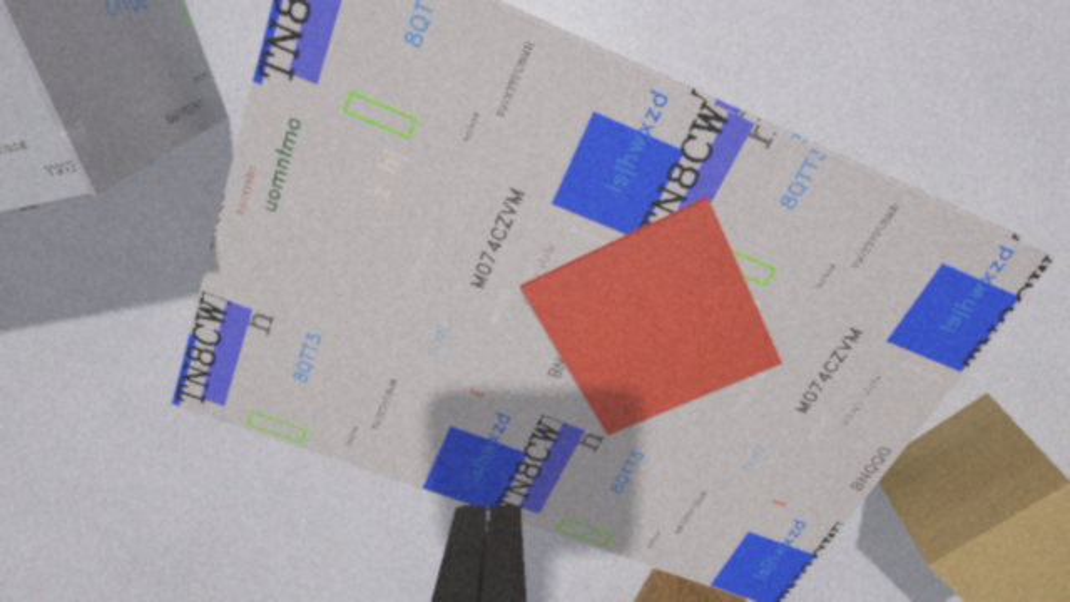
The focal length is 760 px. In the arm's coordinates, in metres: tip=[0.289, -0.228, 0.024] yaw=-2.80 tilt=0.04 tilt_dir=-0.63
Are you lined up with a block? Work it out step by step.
Block: at (985, 507)
Spot straight below the gripper: (506, 352)
Gap right in the picture: about 0.125 m
Gap up in the picture: about -0.036 m
Picture right, in the arm's axes = (cos(yaw), sin(yaw)) = (cos(-2.80), sin(-2.80)) = (-0.942, -0.335)
Picture up, in the arm's axes = (-sin(yaw), cos(yaw)) = (0.335, -0.942)
Move = gap right * picture right + gap up * picture up = 0.125 * (-0.942, -0.335) + (-0.036) * (0.335, -0.942) = (-0.130, -0.008) m
New position = tip + move = (0.289, -0.228) + (-0.130, -0.008) = (0.159, -0.236) m
Distance to move = sqrt((-0.130)^2 + (-0.008)^2) = 0.130 m
Lined up (within 0.02 m)? 0.130 >= 0.02, so no
